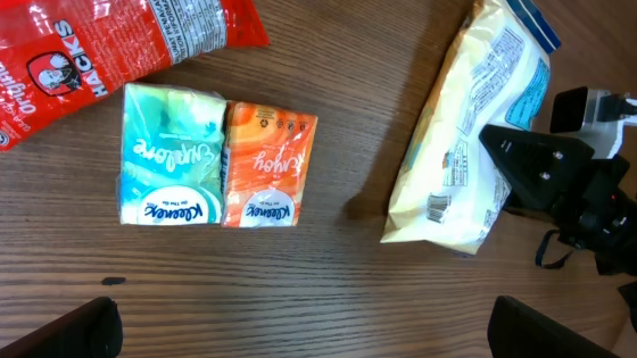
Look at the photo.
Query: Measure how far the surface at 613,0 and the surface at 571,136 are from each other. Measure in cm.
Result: 18.4cm
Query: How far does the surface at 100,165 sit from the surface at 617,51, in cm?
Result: 54.1cm
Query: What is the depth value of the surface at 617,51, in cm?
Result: 43.7cm
